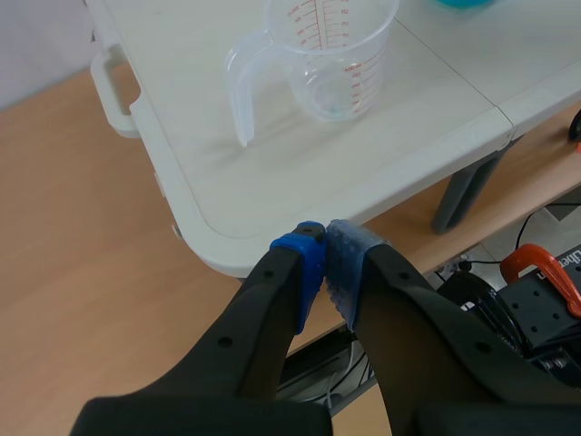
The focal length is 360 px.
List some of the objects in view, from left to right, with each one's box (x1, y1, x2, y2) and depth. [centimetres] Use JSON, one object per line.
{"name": "clear plastic measuring cup", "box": [226, 0, 399, 146], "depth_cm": 22.8}
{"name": "orange clamp", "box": [500, 243, 581, 318], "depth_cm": 43.5}

